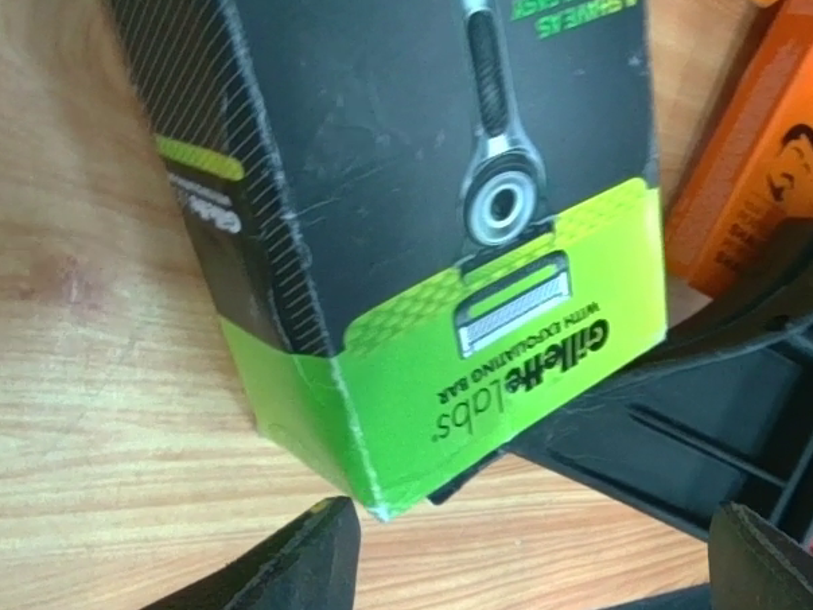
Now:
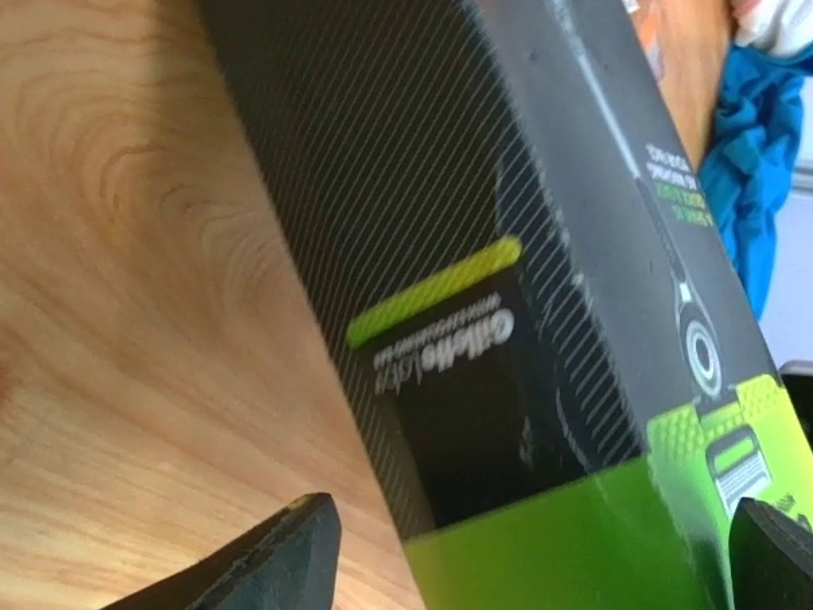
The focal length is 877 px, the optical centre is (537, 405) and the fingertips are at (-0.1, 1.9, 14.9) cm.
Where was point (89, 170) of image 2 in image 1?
[108, 62]
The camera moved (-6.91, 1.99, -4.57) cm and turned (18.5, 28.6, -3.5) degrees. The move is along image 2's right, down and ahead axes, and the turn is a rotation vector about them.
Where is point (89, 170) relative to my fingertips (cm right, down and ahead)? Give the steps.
Match in image 1: (108, 62)
Lens distortion: small
With the camera's turn undone = (108, 62) rotated by (-18.5, -28.6, 3.5) degrees = (-567, 227)
Parallax in x = -567 − 89 = -656 px
Pixels from centre = -567 − 537 = -1104 px
Depth = (focal length × move right − pixels from centre × move ahead) / parallax = (877 × (-6.91) − (-1104) × (-4.57)) / (-656) = (-6060.07 − 5045.28) / (-656) = -11105.35 / (-656) = 16.9 cm
Right of the camera = (x − centre x) × depth / focal length = (89 − 537) × 16.9 / 877 = -8.6 cm
Down from the camera = (y − centre y) × depth / focal length = (170 − 405) × 16.9 / 877 = -4.5 cm
Offset = (right, down, depth) − fingertips = (-8.6, -4.5, 16.9) − (-0.1, 1.9, 14.9) = (-8.5, -6.4, 2.0) cm
Is that point where the fingertips would close? no
